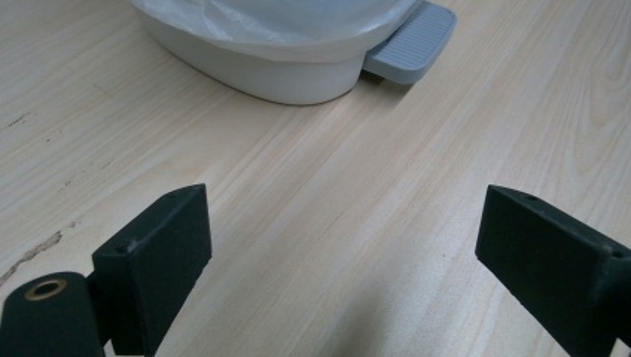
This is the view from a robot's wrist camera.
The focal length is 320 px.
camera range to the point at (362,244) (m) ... 0.159
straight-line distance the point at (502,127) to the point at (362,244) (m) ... 0.120
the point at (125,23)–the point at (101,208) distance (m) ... 0.149
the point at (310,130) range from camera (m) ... 0.191
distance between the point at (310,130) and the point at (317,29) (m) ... 0.066
